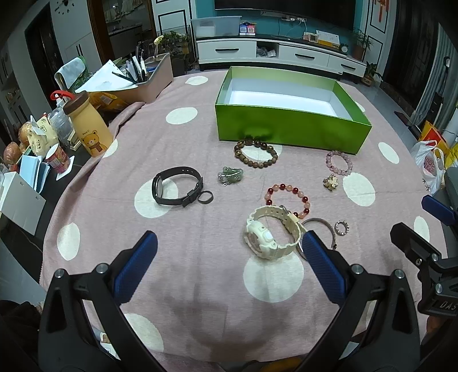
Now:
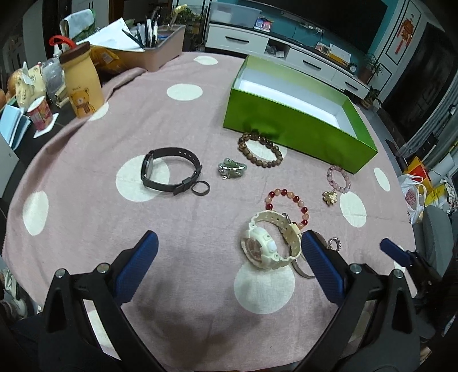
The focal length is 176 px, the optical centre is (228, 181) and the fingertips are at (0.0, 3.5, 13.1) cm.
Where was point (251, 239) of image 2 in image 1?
[250, 233]
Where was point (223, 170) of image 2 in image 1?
[223, 177]
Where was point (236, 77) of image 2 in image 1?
[221, 92]
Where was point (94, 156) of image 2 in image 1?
[113, 186]
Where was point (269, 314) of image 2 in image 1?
[281, 302]
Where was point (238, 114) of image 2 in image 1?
[230, 125]
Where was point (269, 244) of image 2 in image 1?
[264, 234]
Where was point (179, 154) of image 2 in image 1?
[183, 171]
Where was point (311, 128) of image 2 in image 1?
[303, 121]
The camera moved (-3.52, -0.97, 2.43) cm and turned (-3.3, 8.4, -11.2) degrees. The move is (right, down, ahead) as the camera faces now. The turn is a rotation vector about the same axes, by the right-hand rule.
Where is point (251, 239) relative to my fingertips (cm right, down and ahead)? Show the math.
In image 1: (250, 233)
Lens distortion: small
Corrected for the turn = (250, 233) rotated by (3.3, -8.4, 11.2) degrees = (215, 223)
Parallax in x = 215 − 251 = -36 px
Pixels from centre = 215 − 228 = -13 px
Depth = (focal length × move right − pixels from centre × move ahead) ÷ parallax = (176 × (-3.52) − (-13) × 2.43) ÷ (-36) = (-619.52 − (-31.59)) ÷ (-36) = -587.93 ÷ (-36) = 16.3 cm
Right of the camera ≈ 2.1 cm
Down from the camera ≈ 5.6 cm
Offset = (right, down, depth) − fingertips = (2.1, 5.6, 16.3) − (0.0, 3.5, 13.1) = (2.1, 2.1, 3.2) cm
Is that point where the fingertips would close? no
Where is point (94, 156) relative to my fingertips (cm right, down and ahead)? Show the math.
In image 1: (113, 186)
Lens distortion: too large to triangulate
Depth ≈ 19.8 cm
Right of the camera ≈ -19.6 cm
Down from the camera ≈ -3.7 cm
Offset = (right, down, depth) − fingertips = (-19.6, -3.7, 19.8) − (0.0, 3.5, 13.1) = (-19.6, -7.2, 6.7) cm
Is that point where the fingertips would close? no
